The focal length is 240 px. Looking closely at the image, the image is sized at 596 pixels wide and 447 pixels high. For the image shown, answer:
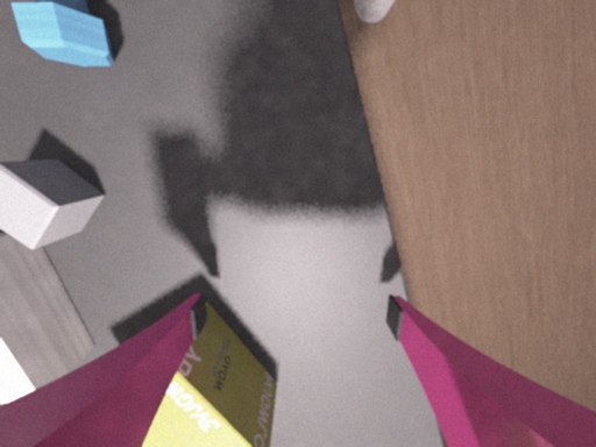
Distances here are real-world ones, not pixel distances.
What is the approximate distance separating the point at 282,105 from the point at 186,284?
0.369 feet

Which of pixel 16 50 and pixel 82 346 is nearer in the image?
pixel 16 50

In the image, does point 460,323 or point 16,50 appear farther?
point 460,323

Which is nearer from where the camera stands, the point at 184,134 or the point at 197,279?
the point at 184,134

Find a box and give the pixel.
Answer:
(217, 396)

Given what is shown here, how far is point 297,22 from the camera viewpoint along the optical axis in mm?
104

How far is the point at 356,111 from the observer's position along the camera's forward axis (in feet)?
0.372

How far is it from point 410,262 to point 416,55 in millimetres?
603

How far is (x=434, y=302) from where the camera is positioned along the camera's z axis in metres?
0.862

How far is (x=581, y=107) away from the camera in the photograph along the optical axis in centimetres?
66.5

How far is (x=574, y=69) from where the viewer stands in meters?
0.638

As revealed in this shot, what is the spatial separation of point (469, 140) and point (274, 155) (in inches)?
31.19

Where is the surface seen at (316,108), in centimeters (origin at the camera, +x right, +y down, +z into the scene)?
(0.8, -5.3, 11.4)

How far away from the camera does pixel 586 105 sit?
66.3cm

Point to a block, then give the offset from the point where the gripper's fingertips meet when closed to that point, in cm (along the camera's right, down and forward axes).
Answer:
(44, 201), offset (-10.6, -5.1, -2.0)

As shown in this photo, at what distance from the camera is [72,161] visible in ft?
0.406

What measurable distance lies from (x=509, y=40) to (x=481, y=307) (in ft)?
2.665

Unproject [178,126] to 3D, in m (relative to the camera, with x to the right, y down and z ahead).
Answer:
(-0.058, -0.047, 0.117)

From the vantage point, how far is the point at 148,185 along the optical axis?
127 mm
